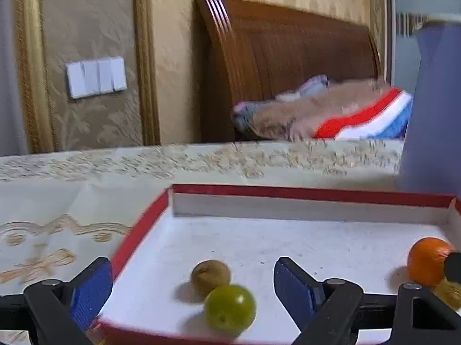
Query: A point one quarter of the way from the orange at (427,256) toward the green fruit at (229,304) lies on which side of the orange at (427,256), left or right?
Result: left
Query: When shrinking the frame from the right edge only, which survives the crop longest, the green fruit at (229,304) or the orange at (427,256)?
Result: the green fruit
